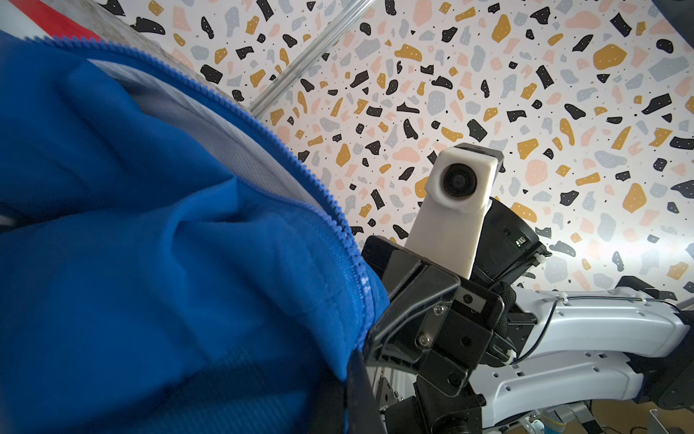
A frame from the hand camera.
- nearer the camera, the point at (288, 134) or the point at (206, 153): The point at (206, 153).
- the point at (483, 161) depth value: 142 millimetres.
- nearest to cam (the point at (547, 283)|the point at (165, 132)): The point at (165, 132).
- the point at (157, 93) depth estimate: 86 millimetres.
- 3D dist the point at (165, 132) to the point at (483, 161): 154 millimetres.
